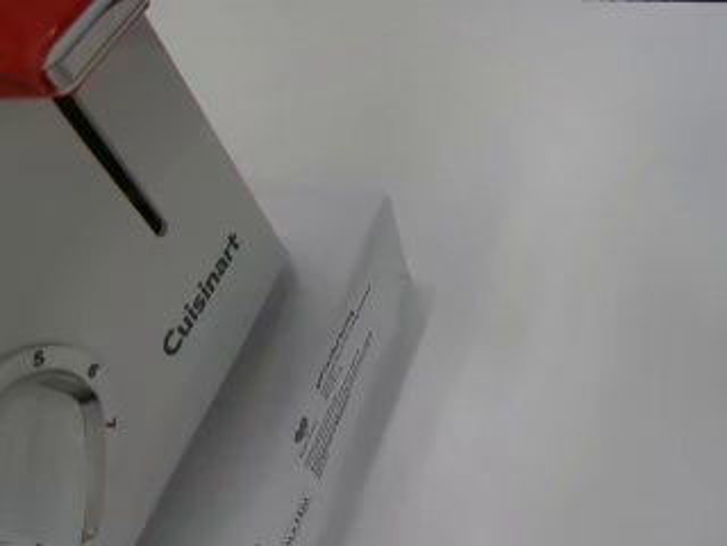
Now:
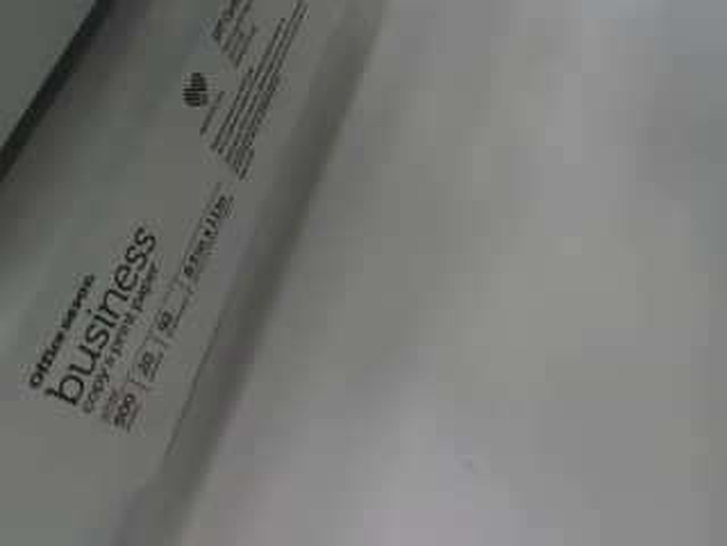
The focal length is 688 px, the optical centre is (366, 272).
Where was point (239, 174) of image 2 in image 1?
[318, 476]
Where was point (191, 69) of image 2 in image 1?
[301, 416]
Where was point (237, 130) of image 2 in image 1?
[321, 444]
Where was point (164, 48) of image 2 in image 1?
[284, 399]
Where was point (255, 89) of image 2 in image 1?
[335, 409]
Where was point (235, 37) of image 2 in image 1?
[329, 379]
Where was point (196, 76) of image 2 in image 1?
[303, 419]
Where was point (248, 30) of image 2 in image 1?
[337, 371]
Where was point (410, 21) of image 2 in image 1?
[444, 337]
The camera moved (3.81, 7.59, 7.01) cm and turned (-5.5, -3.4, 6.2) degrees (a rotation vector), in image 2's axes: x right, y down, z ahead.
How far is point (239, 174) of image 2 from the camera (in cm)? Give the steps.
Same point in image 1: (318, 476)
Lens distortion: small
With the camera's turn undone = (318, 476) rotated by (5.5, 3.4, -6.2) degrees = (378, 407)
Disparity in y = 407 − 174 = 233 px
Pixels from centre = 407 − 272 = 135 px
Depth = (focal length × move down − pixels from centre × move ahead) / disparity = (688 × 7.59 − 135 × 7.01) / 233 = (5221.92 − 946.35) / 233 = 4275.57 / 233 = 18.4 cm
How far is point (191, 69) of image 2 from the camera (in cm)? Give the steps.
Same point in image 1: (301, 416)
Lens distortion: small
With the camera's turn undone = (301, 416) rotated by (5.5, 3.4, -6.2) degrees = (355, 352)
Disparity in y = 352 − 69 = 283 px
Pixels from centre = 352 − 272 = 80 px
Depth = (focal length × move down − pixels from centre × move ahead) / disparity = (688 × 7.59 − 80 × 7.01) / 283 = (5221.92 − 560.8) / 283 = 4661.12 / 283 = 16.5 cm
